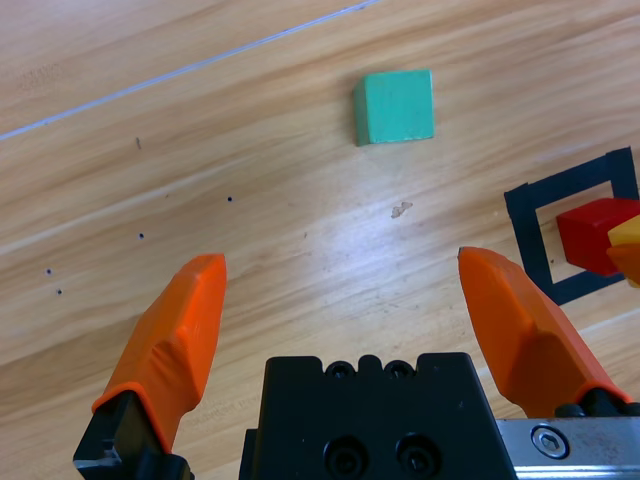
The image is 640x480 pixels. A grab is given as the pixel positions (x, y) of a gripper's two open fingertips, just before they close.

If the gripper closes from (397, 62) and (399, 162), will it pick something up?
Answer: Yes

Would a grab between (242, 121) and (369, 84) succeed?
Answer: No

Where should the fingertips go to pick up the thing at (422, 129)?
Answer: [[326, 137], [447, 92]]

